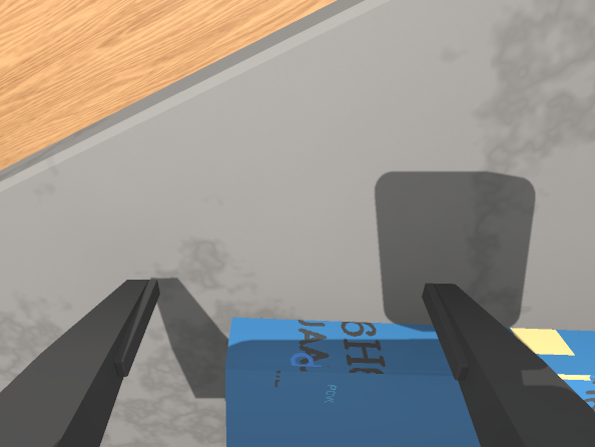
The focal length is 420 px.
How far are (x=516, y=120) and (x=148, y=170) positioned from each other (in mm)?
95

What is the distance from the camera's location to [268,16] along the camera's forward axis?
76.0 centimetres

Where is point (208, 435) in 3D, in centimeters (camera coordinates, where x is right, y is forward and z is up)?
(-3.6, 17.0, -8.7)

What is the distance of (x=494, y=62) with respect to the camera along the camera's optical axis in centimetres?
9.8

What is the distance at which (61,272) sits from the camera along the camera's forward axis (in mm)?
125

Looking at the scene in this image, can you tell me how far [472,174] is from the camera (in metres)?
0.11

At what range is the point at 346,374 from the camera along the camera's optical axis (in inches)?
4.85

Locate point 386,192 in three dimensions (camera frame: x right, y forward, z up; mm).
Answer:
(24, 115, 8)

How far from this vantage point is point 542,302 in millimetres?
138

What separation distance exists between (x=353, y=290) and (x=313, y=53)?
2.83 inches

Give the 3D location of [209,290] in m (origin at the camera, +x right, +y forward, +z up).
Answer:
(-0.028, 0.131, -0.021)

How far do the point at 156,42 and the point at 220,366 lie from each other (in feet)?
2.54

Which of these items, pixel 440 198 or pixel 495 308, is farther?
pixel 495 308

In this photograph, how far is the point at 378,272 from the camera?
0.424ft

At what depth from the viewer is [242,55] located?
0.11m

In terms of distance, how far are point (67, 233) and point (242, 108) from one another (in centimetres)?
6.3

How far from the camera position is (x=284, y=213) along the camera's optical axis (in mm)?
117

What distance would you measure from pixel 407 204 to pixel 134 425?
0.451 ft

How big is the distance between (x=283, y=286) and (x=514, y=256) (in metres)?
0.07
